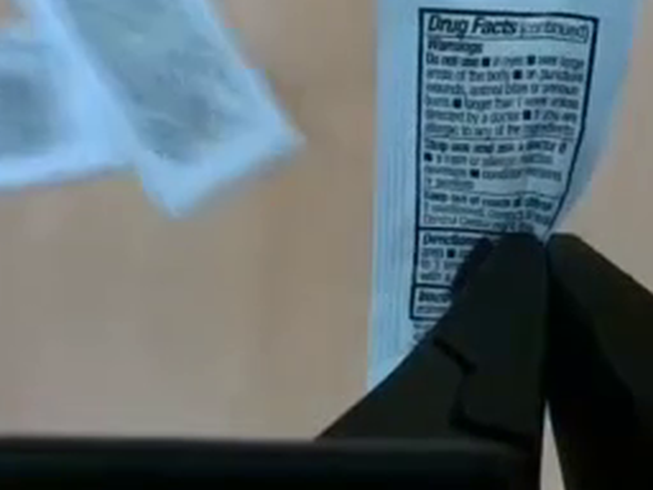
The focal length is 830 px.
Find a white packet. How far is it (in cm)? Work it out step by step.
Location: (113, 1)
Opposite edges: (92, 79), (210, 3)
Span in pixels = sqrt((210 - 92)^2 + (79 - 3)^2) = 140 px
Actual span: about 2.7 cm
Distance from the camera = focal length * actual span / span in pixels = 830 * 2.7 / 140 = 16.0 cm
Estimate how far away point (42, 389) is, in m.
0.159
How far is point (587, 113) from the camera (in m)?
0.104
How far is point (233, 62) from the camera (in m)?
0.167
